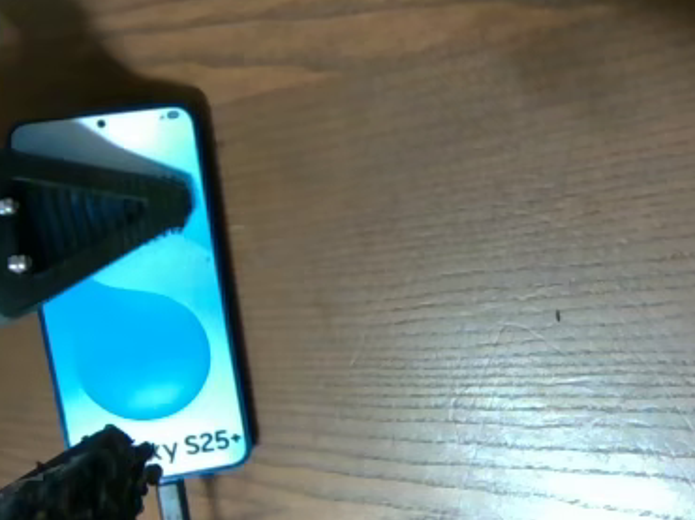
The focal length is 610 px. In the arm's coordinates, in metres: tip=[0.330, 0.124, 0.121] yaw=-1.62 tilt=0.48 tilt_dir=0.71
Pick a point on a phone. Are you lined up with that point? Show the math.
Phone: pixel (143, 346)
Spot straight below the gripper: (546, 311)
Error right in the image ≈ -0.166 m
Error up in the image ≈ -0.023 m
Image right, in the arm's axes = (cos(yaw), sin(yaw)) = (cos(-1.62), sin(-1.62)) = (-0.049, -0.999)
Image up, in the arm's axes = (-sin(yaw), cos(yaw)) = (0.999, -0.049)
Move = error right × image right + error up × image up = -0.166 × (-0.049, -0.999) + (-0.023) × (0.999, -0.049) = (-0.015, 0.167) m
New position = tip + move = (0.330, 0.124) + (-0.015, 0.167) = (0.315, 0.291) m
Length of the move = √((-0.015)² + 0.167²) = 0.168 m
Lined up (within 0.02 m)? 0.168 ≥ 0.02, so no
